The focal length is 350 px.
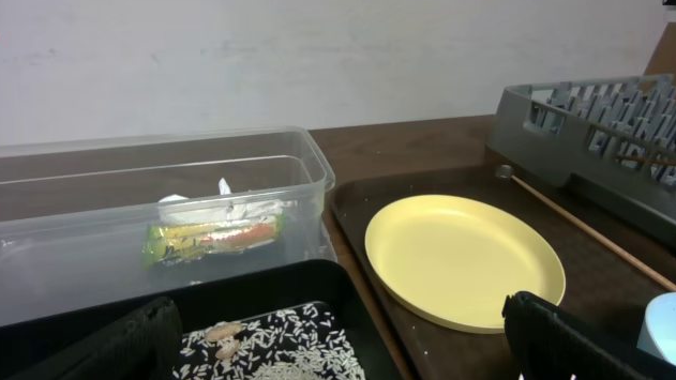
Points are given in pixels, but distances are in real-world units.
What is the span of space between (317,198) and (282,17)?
0.37 m

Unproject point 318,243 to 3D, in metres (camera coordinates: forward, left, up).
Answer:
(0.338, 0.019, -0.052)

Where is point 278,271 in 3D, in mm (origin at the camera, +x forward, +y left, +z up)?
(275, 47, -64)

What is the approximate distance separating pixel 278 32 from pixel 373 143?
0.23 meters

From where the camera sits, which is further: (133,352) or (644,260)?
(644,260)

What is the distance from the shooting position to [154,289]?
27.2 centimetres

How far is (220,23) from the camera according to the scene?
497 mm

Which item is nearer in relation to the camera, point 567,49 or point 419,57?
point 419,57

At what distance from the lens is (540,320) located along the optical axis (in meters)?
0.08

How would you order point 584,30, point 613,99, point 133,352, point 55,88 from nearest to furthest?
1. point 133,352
2. point 55,88
3. point 613,99
4. point 584,30

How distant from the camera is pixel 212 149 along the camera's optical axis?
1.166 ft

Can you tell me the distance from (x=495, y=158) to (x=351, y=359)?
1.409 feet

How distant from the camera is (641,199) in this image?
39.3cm

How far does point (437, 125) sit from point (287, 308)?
19.56 inches

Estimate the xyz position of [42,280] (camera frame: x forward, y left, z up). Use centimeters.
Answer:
(24.2, 20.7, -6.4)

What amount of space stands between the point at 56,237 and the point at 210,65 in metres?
0.36

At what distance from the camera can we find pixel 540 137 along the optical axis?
0.50m

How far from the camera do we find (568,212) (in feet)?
1.39

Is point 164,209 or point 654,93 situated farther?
point 654,93

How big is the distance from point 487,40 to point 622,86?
0.27 meters

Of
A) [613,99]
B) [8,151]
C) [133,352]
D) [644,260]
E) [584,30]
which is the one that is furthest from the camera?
[584,30]

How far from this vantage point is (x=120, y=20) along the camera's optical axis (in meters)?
0.46

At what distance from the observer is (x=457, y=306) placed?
0.30 m
